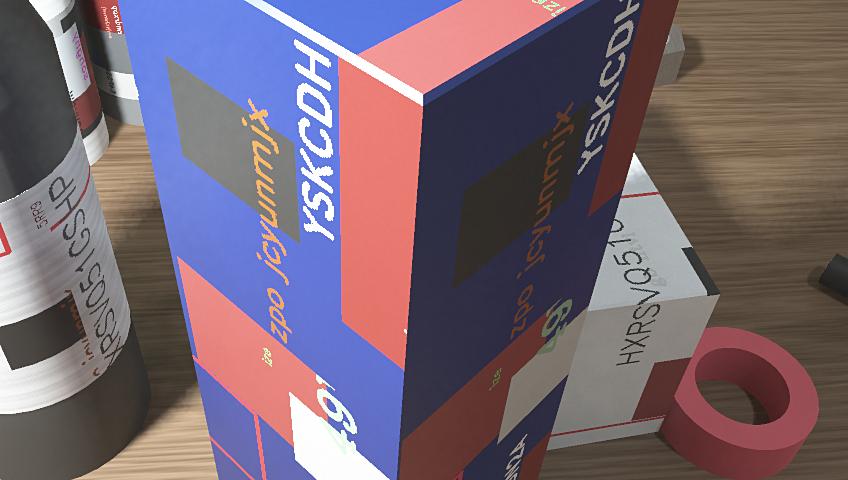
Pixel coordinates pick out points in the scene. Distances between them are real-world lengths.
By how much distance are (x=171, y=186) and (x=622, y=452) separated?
0.196 m

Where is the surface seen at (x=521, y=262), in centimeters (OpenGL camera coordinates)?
(1.6, -0.4, -14.5)

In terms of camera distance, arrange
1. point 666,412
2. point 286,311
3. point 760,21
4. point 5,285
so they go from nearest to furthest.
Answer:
point 286,311 < point 5,285 < point 666,412 < point 760,21

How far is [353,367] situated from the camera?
143 millimetres

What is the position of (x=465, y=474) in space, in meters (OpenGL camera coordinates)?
(0.009, -0.051, -0.186)

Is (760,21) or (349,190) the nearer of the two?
(349,190)

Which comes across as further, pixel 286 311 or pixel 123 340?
pixel 123 340

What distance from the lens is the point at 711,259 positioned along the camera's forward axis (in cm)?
36.4

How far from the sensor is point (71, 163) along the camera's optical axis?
0.215m

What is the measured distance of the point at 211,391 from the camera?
0.667 ft

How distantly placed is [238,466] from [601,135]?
0.432 ft

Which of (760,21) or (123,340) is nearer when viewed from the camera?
(123,340)

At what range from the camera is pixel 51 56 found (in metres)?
0.200

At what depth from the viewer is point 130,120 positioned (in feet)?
1.325

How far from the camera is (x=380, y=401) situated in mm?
143

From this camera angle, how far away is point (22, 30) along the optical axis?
191 millimetres

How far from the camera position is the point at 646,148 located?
0.416 metres

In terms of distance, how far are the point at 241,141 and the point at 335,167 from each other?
0.022 meters

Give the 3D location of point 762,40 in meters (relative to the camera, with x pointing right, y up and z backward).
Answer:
(0.194, 0.115, -0.494)

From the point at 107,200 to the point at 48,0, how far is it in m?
0.085

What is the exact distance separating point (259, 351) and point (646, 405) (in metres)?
0.161

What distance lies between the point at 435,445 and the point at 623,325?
0.106m

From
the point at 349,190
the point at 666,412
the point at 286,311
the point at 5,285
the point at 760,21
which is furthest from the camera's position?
the point at 760,21
